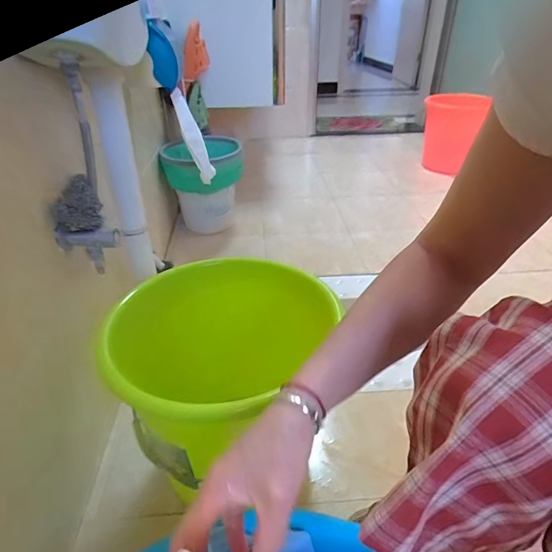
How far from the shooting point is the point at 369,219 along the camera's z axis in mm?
1402

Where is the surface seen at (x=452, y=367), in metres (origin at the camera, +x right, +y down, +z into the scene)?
(0.108, 0.056, 0.234)

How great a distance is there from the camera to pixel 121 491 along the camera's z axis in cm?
60.7

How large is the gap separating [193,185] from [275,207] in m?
0.435

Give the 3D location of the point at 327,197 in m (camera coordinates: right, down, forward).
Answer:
(0.220, -0.335, 1.635)

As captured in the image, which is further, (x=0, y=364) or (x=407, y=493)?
(x=0, y=364)

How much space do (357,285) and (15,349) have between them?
826mm

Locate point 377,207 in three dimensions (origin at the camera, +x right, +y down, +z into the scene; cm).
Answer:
(39.4, -26.8, 149.5)

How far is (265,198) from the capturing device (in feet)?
4.903

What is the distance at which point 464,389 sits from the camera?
0.215m

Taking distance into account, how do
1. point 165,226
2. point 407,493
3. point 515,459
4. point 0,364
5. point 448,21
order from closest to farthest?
point 515,459 < point 407,493 < point 0,364 < point 165,226 < point 448,21

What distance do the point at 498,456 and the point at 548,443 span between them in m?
0.025

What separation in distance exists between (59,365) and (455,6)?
239.6 cm

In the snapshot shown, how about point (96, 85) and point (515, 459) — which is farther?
point (96, 85)

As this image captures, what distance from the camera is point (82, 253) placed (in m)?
0.573

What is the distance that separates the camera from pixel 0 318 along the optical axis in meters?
0.487

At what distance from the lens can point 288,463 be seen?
26.6 centimetres

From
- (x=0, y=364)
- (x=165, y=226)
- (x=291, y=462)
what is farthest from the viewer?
(x=165, y=226)

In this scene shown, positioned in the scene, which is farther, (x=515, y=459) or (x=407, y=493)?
(x=407, y=493)

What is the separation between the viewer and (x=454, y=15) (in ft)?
6.490

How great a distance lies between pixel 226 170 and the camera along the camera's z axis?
121.2cm

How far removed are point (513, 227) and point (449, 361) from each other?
0.155 m

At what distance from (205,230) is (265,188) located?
1.222 feet
